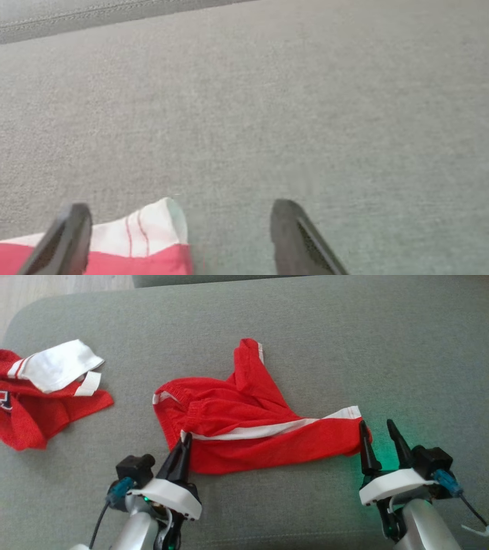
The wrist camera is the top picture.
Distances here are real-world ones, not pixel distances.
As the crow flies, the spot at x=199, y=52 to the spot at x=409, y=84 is 124 millimetres.
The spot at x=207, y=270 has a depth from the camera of 152 millimetres.
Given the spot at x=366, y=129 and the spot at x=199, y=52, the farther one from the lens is the spot at x=199, y=52.
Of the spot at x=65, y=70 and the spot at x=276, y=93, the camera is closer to the spot at x=276, y=93.
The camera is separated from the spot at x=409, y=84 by 235 millimetres.
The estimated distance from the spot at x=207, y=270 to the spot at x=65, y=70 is 196 millimetres.
